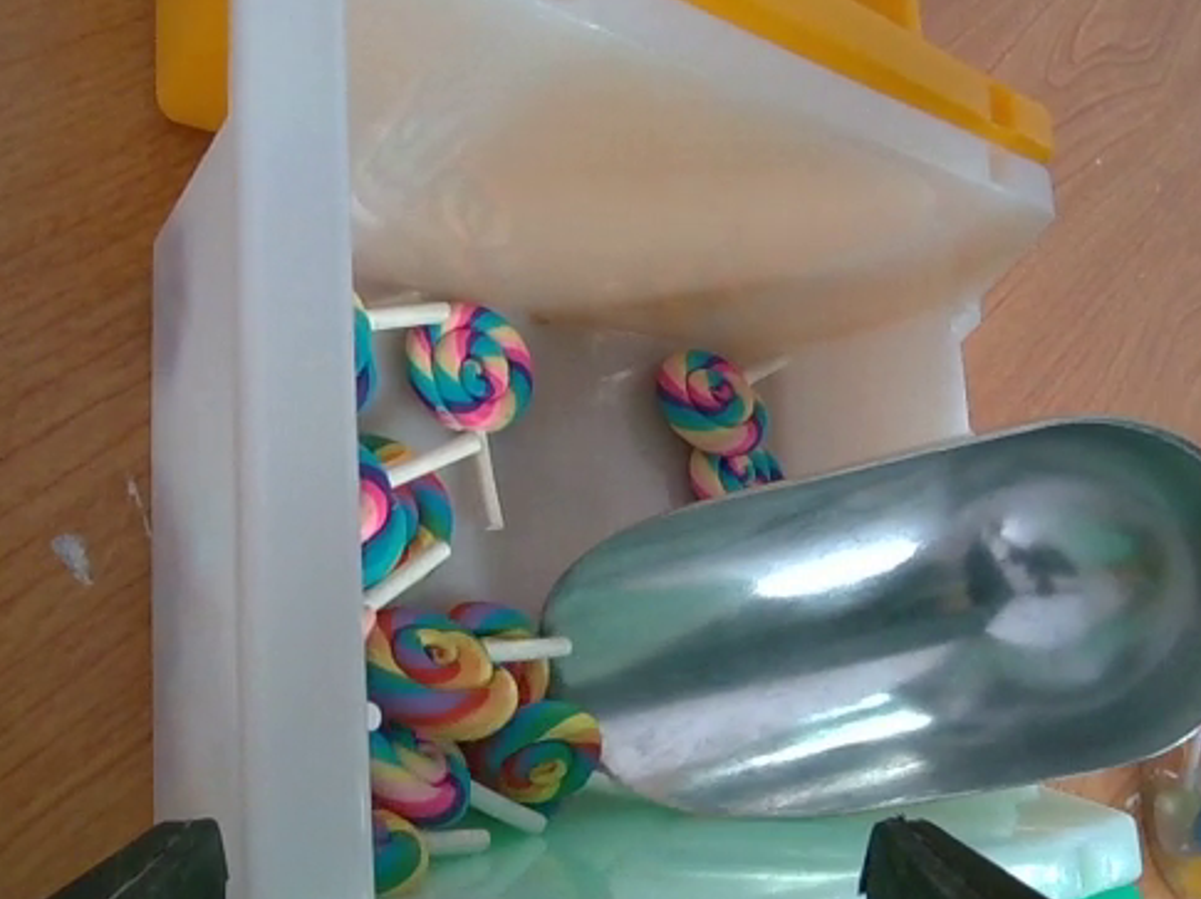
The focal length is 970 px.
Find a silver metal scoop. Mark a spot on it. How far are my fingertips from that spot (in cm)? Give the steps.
Where the fingertips would meet: pixel (548, 883), depth ~ 9.5 cm
Silver metal scoop: pixel (1021, 605), depth ~ 15.5 cm
Forward = object depth - fingertip depth = 15.5 - 9.5 = 6.0 cm
Right of the fingertips ~ 7.7 cm
Down from the fingertips ~ -2.3 cm
Straight-line distance = sqrt(forward**2 + right**2 + down**2) = sqrt(6.0**2 + 7.7**2 + (-2.3)**2) = 10.0 cm
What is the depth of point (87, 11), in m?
0.156
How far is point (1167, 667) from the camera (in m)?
0.151
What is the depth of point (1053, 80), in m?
0.348
